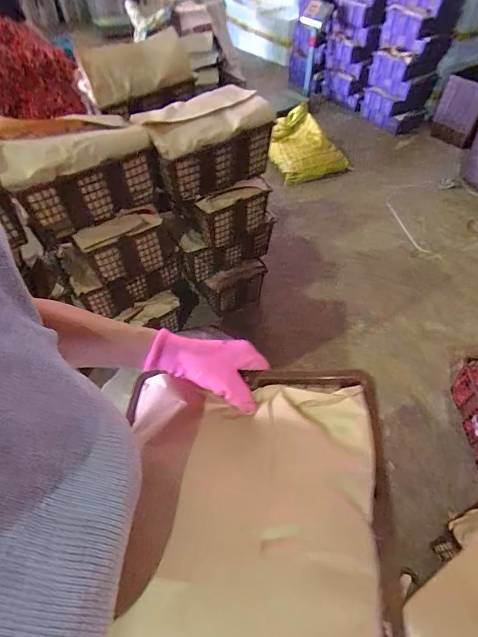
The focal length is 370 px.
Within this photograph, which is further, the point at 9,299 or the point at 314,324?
the point at 314,324

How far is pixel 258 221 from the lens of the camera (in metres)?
1.64

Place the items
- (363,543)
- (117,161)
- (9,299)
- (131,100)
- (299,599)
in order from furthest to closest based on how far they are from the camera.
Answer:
1. (131,100)
2. (117,161)
3. (363,543)
4. (299,599)
5. (9,299)

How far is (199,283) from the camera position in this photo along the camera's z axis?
72.23 inches

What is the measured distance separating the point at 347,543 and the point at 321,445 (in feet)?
0.29

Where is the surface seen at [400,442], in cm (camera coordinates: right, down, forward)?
(69.2, 53.0, 160.2)

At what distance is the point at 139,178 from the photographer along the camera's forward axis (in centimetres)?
131.1

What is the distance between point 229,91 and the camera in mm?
1424

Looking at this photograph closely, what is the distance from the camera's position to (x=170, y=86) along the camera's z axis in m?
1.65

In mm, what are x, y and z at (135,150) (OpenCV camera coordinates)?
(-358, -579, 1291)

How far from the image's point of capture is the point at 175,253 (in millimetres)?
1699

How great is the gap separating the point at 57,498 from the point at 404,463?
64.31 inches

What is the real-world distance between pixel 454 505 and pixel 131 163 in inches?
66.95

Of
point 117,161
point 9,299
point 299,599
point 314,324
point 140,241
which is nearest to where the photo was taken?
point 9,299

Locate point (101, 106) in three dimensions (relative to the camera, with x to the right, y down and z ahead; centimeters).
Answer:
(-57.8, -89.4, 157.6)

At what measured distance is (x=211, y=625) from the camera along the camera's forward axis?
0.31 meters

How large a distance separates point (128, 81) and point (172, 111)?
1.544ft

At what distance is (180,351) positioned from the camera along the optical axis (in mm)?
443

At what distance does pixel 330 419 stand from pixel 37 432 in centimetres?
29.1

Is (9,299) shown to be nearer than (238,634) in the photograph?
Yes

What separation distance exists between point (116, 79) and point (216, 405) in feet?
5.50

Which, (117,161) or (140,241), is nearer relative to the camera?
(117,161)

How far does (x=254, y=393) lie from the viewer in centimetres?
46.1
